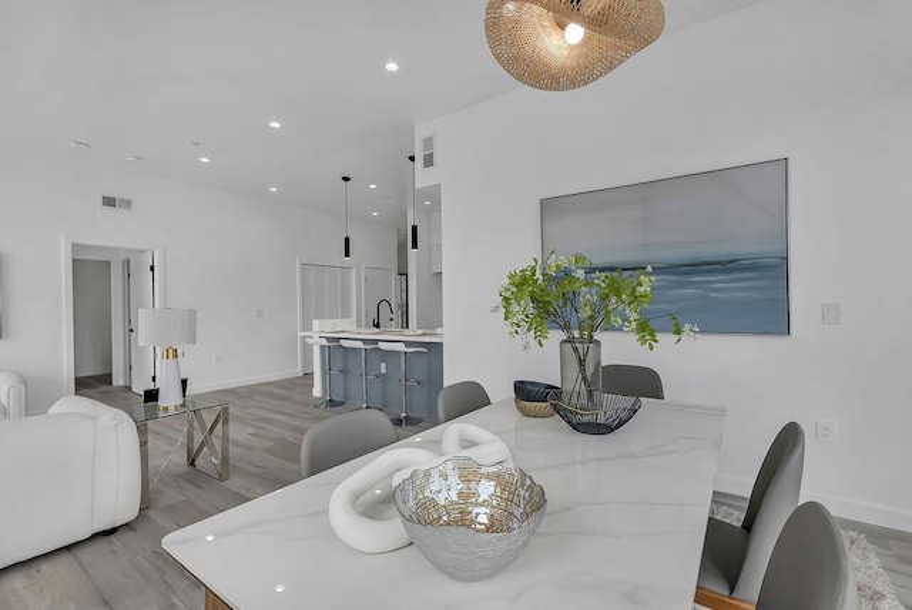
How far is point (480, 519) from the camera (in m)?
0.884
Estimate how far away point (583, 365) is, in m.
1.587
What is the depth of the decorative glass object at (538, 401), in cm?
182.0
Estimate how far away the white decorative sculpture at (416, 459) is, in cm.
92.3
